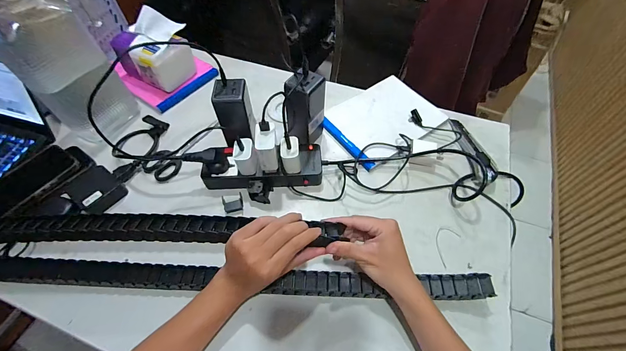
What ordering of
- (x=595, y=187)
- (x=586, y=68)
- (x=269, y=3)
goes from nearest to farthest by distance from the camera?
1. (x=269, y=3)
2. (x=595, y=187)
3. (x=586, y=68)

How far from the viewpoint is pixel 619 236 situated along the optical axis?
3.389 feet

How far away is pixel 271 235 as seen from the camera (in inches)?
12.62

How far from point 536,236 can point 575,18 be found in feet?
4.844

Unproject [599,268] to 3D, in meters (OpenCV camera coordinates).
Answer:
(1.041, 0.337, 1.050)

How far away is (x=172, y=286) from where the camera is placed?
0.390 m

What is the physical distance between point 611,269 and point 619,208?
0.240 metres

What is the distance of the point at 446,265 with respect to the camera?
0.421m

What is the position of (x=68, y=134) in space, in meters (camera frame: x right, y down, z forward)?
(-0.498, -0.083, 0.590)

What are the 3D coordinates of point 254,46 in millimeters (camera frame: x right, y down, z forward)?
(-213, -470, 1054)

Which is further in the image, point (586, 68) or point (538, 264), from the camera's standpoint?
point (586, 68)

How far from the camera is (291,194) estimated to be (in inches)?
19.35

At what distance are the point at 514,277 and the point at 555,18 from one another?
124.4 centimetres

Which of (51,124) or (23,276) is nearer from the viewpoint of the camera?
(23,276)

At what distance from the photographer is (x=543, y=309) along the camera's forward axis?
1155 mm

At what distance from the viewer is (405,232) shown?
453 mm

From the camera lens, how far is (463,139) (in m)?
0.546

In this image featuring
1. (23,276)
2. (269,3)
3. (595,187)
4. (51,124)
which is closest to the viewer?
(23,276)

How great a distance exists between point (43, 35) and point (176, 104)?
0.747ft

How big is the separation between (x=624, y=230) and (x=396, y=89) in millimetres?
1078

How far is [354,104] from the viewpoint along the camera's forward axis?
62.6 centimetres

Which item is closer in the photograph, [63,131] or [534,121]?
[63,131]

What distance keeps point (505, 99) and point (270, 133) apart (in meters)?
1.676
